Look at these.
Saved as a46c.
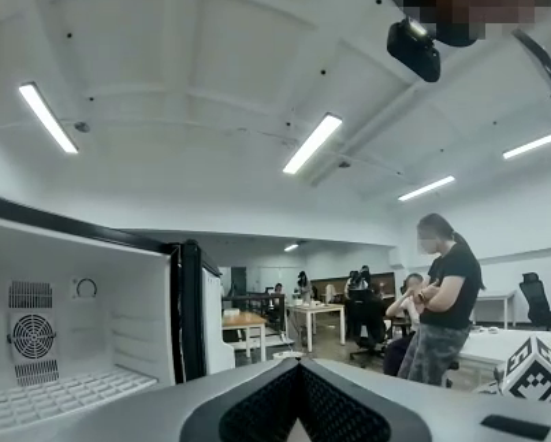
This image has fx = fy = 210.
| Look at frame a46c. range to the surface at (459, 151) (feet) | 10.1 |
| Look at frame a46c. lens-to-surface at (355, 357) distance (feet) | 8.0 |
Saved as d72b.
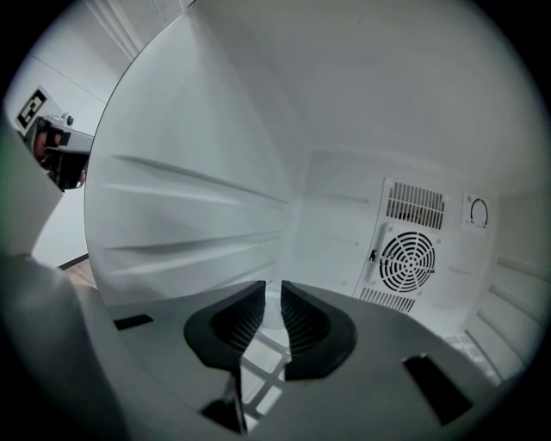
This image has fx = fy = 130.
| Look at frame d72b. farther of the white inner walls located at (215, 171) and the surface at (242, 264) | surface at (242, 264) |
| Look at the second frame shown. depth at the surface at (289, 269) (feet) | 0.7 |
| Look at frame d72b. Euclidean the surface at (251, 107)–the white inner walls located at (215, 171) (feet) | 0.2 |
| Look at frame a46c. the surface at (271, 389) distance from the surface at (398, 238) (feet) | 20.0 |
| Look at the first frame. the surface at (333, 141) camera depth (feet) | 11.9 |
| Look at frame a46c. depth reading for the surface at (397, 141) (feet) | 10.7 |
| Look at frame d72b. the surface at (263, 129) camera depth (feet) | 0.3 |
